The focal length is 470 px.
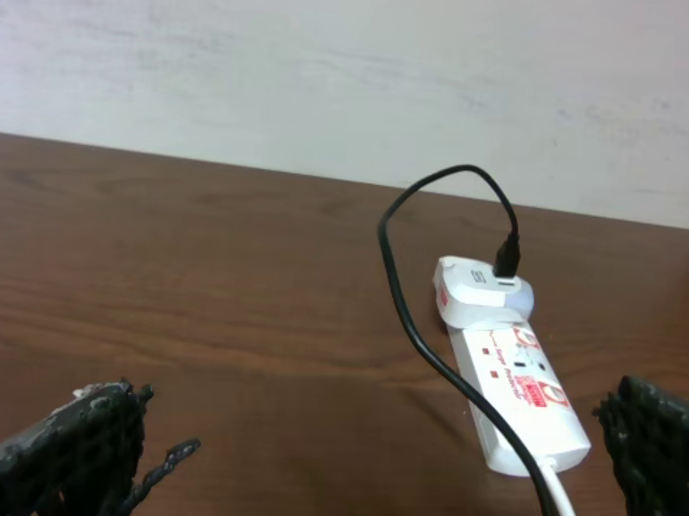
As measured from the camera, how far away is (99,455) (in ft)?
0.265

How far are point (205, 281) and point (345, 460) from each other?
197 mm

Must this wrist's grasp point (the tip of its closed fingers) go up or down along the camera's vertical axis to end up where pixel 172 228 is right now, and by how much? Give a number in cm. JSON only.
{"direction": "up", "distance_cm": 6.3}

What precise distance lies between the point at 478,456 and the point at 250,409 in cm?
14.3

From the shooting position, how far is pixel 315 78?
1.815ft

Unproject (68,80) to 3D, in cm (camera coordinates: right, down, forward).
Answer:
(-32.2, -20.7, 55.5)

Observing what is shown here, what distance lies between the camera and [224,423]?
27.9 cm

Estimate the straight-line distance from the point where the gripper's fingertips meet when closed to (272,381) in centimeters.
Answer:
22.8

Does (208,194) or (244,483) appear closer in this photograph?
(244,483)

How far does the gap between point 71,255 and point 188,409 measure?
201 mm

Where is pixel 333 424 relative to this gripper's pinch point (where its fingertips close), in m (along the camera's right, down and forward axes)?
(-0.011, 0.069, 0.193)

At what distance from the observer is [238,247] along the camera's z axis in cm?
44.7

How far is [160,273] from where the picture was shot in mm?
396

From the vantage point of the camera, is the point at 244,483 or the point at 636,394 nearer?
the point at 636,394

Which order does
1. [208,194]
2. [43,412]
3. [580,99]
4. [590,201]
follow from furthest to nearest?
[590,201], [580,99], [208,194], [43,412]

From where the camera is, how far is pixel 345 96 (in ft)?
1.850

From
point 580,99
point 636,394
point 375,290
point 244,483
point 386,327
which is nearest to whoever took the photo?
point 636,394

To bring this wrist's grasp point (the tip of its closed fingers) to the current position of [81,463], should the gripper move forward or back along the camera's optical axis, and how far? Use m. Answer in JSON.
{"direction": "back", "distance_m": 0.019}

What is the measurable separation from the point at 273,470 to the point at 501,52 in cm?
50.8

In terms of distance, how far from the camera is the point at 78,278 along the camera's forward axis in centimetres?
37.7

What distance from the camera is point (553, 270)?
49.4 cm

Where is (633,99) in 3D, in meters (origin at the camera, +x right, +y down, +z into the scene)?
(0.364, -0.199, 0.563)

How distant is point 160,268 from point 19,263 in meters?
0.106

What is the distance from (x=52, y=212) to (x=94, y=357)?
0.213 metres

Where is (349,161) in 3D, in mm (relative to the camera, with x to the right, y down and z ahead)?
(7, -126, 606)

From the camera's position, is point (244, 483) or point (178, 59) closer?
point (244, 483)

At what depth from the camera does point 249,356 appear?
0.328m
